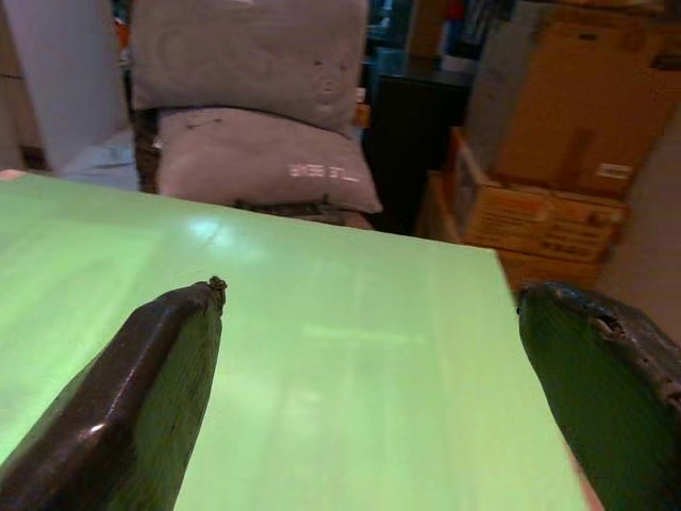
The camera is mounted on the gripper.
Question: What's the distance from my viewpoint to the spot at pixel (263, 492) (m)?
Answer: It's 0.242 m away.

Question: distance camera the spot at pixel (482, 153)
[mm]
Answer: The camera is 929 mm from the spot at pixel (482, 153).

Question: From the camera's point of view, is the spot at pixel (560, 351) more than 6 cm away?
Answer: yes

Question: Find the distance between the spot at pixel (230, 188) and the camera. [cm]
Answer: The spot at pixel (230, 188) sits about 75.7 cm away.

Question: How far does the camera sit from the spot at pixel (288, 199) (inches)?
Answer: 30.7 in.

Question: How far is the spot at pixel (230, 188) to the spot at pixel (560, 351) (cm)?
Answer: Approximately 72.5 cm.

